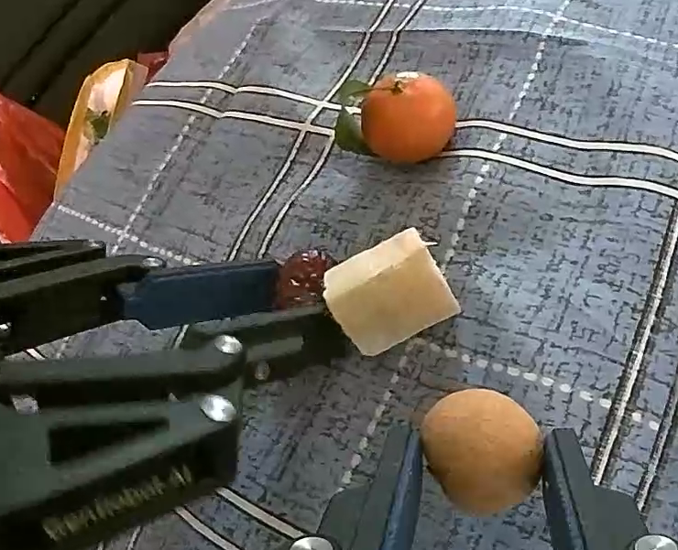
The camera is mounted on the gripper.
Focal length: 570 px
Q1. Determine whether the date at (300, 278) or the small brown longan at (480, 460) is closer to the camera.
A1. The small brown longan.

Q2. Which is closer: the point at (615, 498), the point at (332, 4)?
A2. The point at (615, 498).

Q3. Could you work out the distance between the point at (334, 2) and the small brown longan at (480, 460)?
A3. 25.3cm.

Q4. Between the point at (332, 4) and the date at (300, 278), how far is it?
A4. 17.1cm.

